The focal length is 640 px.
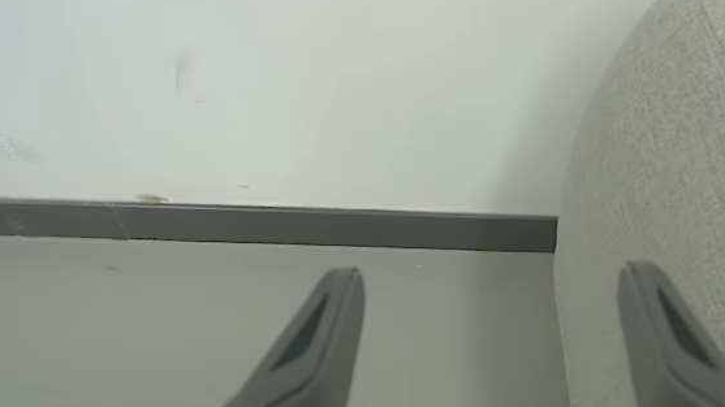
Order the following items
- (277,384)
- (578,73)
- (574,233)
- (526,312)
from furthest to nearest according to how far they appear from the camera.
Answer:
(526,312) > (578,73) > (574,233) > (277,384)

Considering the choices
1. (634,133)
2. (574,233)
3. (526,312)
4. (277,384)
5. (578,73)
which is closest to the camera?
(277,384)

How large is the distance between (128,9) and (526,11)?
0.275 meters

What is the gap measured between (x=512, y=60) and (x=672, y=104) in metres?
0.215

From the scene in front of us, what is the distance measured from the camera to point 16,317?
0.588m

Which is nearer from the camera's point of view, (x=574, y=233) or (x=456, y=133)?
(x=574, y=233)

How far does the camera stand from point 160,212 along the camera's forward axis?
61.8cm

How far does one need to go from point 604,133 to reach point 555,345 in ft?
0.838

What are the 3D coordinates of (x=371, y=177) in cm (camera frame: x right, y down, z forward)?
(1.0, -2.2, 56.1)

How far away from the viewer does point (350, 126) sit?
0.525 metres

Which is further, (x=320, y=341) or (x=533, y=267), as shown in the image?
(x=533, y=267)

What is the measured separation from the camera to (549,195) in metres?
0.546

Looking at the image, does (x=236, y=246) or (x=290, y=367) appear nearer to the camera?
(x=290, y=367)

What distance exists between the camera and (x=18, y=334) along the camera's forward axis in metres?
0.575

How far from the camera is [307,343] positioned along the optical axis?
90 millimetres

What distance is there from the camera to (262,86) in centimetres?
50.9

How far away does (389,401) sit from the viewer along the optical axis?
0.499m

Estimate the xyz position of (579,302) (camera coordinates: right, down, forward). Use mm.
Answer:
(119, 54, 337)

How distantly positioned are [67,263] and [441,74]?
395 mm

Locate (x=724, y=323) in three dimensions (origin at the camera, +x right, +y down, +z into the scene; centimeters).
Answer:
(11.4, 3.7, 18.6)

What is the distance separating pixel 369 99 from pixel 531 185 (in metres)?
0.157

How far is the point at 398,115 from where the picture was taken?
0.510 meters

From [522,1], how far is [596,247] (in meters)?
0.196
